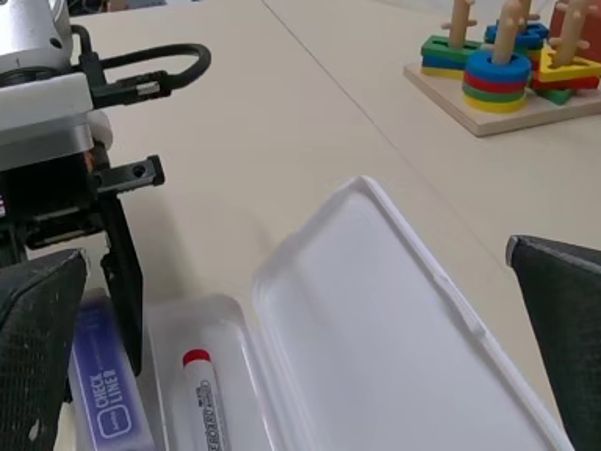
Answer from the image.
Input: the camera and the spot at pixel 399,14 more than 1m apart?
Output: nope
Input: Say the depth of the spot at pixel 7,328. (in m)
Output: 0.069
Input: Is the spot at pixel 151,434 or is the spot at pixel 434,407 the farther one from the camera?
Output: spot at pixel 151,434
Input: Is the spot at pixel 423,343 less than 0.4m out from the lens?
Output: yep
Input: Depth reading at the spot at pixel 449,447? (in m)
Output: 0.208
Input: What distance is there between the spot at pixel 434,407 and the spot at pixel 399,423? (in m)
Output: 0.017
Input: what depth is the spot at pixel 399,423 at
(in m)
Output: 0.229
